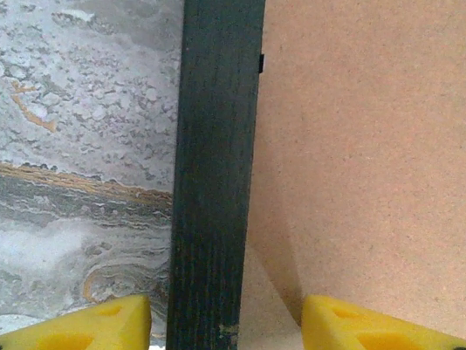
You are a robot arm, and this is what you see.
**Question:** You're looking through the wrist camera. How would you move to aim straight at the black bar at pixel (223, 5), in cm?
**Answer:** 0.1 cm to the left / 7.5 cm up

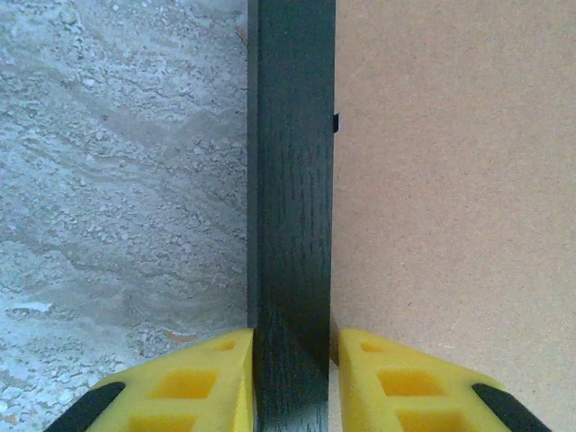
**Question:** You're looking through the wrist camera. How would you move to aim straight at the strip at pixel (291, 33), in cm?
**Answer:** 0.2 cm to the left / 7.5 cm up

